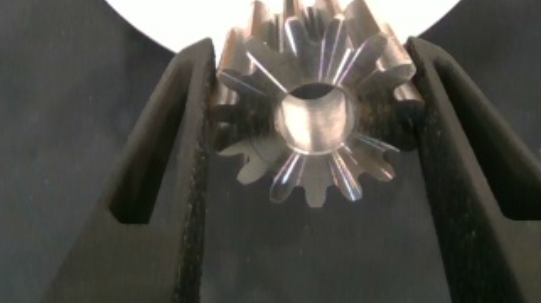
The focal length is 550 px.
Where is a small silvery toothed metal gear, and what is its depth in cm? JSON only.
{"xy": [314, 100], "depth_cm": 12.1}
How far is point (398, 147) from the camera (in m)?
0.112
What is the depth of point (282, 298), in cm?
21.9
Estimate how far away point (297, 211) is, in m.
0.203
